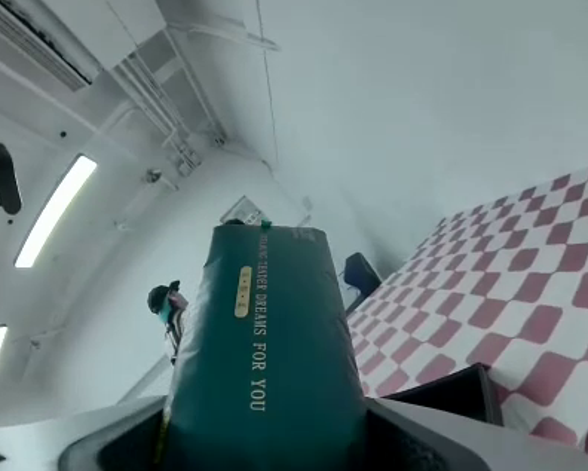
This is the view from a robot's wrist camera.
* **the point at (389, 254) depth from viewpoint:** 203.4cm
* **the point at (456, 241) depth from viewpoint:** 81.8cm
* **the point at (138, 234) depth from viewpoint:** 264.9cm
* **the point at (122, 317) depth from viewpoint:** 243.3cm
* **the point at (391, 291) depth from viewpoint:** 92.2cm
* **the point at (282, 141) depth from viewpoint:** 203.1cm
